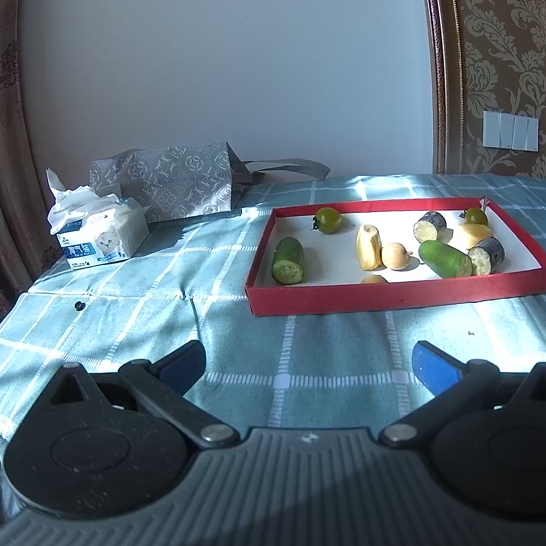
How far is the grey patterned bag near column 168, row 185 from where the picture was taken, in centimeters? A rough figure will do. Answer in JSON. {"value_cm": 49}
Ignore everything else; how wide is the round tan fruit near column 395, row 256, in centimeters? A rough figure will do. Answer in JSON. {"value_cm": 3}
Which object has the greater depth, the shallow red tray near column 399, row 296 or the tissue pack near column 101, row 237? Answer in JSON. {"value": "tissue pack"}
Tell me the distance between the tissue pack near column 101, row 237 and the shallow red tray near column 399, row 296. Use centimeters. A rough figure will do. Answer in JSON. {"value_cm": 41}
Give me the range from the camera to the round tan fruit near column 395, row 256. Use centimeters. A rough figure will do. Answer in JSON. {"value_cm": 32}
